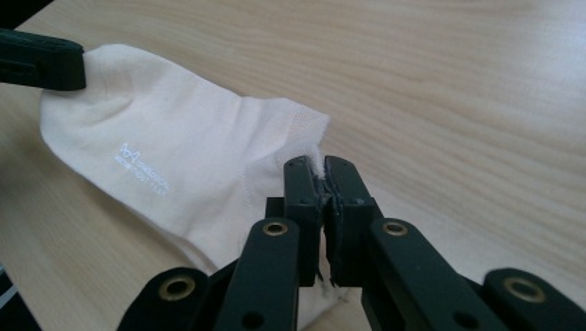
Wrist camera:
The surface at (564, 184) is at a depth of 14.9 cm.
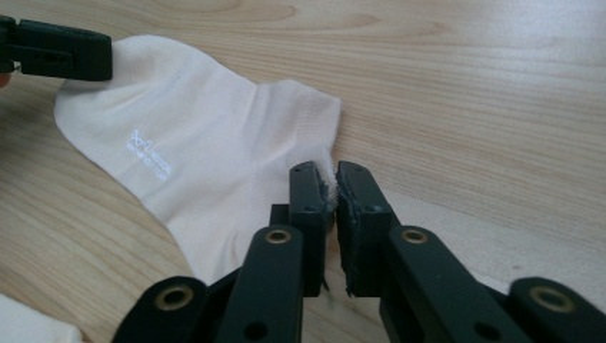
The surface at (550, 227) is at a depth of 10.6 cm.
